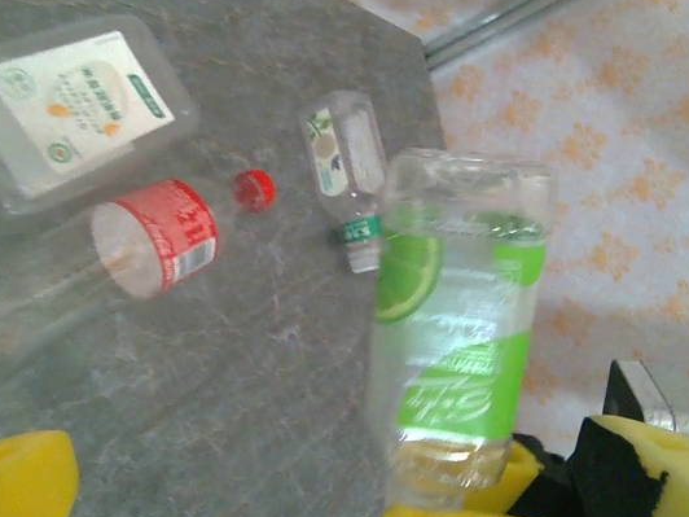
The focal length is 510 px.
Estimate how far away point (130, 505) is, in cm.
29.9
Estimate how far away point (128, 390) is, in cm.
31.4
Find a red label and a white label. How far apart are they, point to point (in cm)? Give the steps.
Red label: pixel (176, 219), depth ~ 29.3 cm
White label: pixel (82, 97), depth ~ 27.8 cm
Difference across the image ~ 8.2 cm
Depth difference = 29.3 - 27.8 = 1.5 cm
Straight-line distance = sqrt(difference across the image**2 + depth difference**2) = sqrt(8.2**2 + 1.5**2) = 8.3 cm
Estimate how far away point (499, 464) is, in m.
0.18
